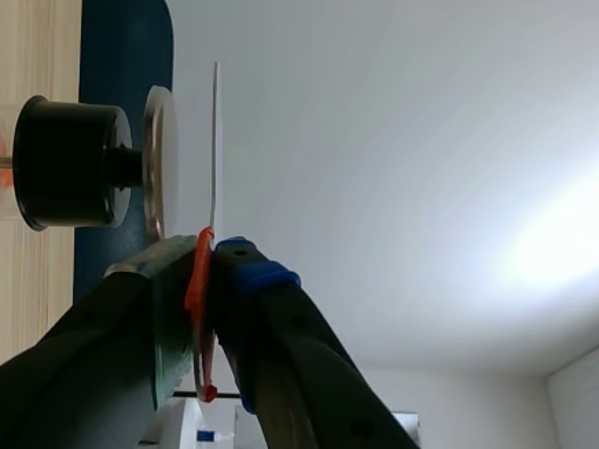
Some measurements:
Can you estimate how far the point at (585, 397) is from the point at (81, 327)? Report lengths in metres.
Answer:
Roughly 2.65 metres
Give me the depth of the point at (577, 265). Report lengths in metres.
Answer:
Roughly 1.76 metres
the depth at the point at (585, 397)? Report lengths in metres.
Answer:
Roughly 2.32 metres
